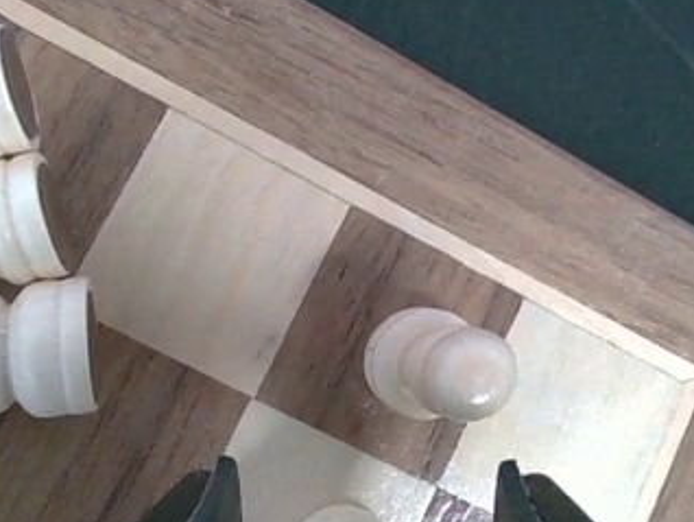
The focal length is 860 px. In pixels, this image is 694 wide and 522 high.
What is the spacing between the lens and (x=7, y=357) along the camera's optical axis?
0.329ft

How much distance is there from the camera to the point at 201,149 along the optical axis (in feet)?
0.40

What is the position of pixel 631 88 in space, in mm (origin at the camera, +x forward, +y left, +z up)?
(161, -55, 33)

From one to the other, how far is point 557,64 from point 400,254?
5.8 centimetres

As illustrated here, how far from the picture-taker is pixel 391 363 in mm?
114

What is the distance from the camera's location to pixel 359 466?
123mm

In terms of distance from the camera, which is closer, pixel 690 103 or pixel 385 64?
pixel 385 64

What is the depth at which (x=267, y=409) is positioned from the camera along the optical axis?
121 millimetres

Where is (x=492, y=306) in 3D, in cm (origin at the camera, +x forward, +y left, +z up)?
(12.7, -2.2, -0.7)

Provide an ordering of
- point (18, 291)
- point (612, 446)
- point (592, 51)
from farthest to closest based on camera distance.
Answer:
1. point (592, 51)
2. point (612, 446)
3. point (18, 291)

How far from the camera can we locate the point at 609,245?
0.13 m

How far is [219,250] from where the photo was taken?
0.394 feet

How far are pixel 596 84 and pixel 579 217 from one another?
0.04 metres

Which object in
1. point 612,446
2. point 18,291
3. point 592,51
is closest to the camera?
point 18,291

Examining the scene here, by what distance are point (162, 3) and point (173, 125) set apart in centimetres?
1.8

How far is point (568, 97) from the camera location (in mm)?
159

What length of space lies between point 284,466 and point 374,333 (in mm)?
22

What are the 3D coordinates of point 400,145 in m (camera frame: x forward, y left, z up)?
(0.126, -0.008, 0.017)

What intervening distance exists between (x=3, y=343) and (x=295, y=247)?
4.1 centimetres

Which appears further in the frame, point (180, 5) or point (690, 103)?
point (690, 103)

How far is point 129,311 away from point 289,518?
36mm

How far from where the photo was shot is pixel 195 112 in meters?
0.12
